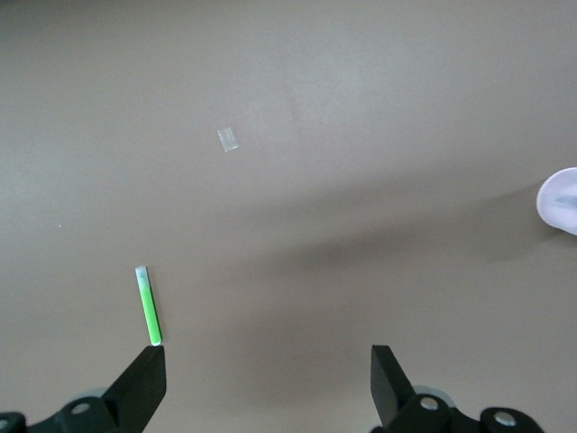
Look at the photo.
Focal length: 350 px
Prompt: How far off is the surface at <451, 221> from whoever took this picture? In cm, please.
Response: Roughly 47.5cm.

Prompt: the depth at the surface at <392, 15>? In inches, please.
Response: It's 16.8in away.

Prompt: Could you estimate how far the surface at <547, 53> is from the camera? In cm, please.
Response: I'd say 41.8cm.

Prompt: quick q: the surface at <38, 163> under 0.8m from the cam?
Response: yep

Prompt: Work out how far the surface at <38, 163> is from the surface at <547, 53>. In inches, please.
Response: About 27.7in apart.

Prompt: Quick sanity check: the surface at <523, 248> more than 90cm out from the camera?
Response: nope

